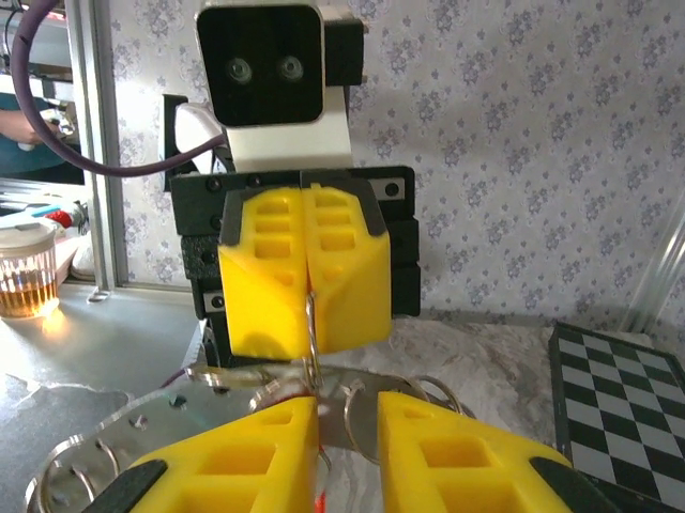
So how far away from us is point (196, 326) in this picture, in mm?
637mm.
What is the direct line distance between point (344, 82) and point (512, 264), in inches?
28.0in.
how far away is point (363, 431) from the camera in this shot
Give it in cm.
10.2cm.
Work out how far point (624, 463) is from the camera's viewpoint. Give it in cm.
44.2cm.
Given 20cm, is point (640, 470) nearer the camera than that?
No.
